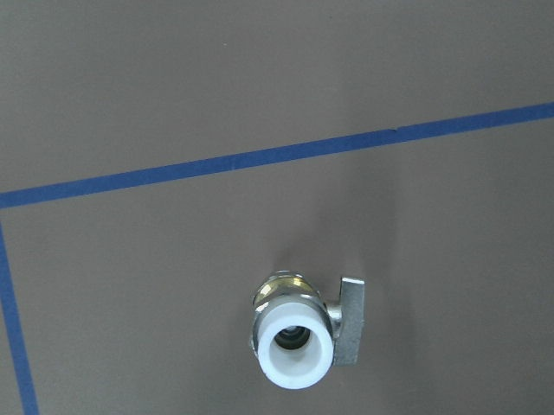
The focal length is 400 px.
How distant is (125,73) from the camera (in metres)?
0.260

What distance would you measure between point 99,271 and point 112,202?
47mm

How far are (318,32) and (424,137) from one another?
0.323 ft

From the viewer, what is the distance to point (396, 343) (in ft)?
0.908

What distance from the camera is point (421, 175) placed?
0.271 m

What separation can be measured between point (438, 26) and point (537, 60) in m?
0.072

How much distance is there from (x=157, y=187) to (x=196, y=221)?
34 mm

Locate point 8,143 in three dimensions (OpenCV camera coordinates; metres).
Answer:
(-0.174, -0.043, 0.260)

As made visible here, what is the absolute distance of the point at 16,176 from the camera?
0.857ft

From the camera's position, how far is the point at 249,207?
0.268 m

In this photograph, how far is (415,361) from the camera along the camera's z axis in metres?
0.278

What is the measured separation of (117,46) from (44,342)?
202mm

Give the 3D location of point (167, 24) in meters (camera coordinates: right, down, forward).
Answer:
(-0.071, -0.120, 0.260)

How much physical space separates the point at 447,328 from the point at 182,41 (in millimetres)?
263

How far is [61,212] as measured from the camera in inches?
10.38

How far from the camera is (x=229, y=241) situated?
26.9cm

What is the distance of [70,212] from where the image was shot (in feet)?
0.866

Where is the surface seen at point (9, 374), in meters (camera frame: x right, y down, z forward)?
(-0.179, 0.111, 0.268)
